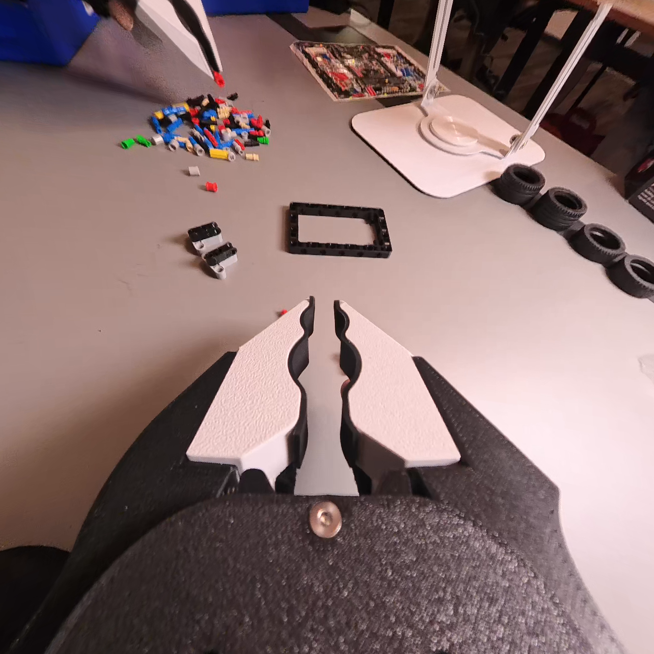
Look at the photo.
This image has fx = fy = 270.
The estimated distance from the blue bin @ column 39, row 32 to the instruction booklet @ column 364, row 69 is 15.5 inches.
As the crow flies, the spot at column 251, row 461 to the red pin @ column 219, row 79 is 14.3 inches.
In this image, the depth of the blue bin @ column 39, row 32 is roughly 11.3 inches.
